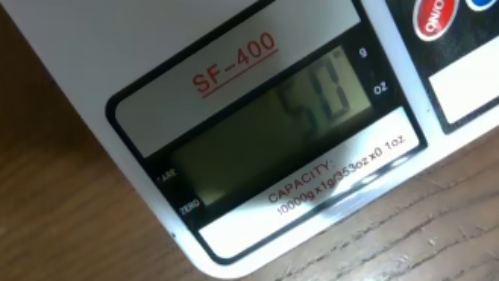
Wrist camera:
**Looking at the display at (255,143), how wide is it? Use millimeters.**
19 mm

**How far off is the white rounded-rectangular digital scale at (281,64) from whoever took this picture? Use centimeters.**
Close to 12.4 cm.

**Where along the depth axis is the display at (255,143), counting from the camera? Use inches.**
Looks like 5.1 in.

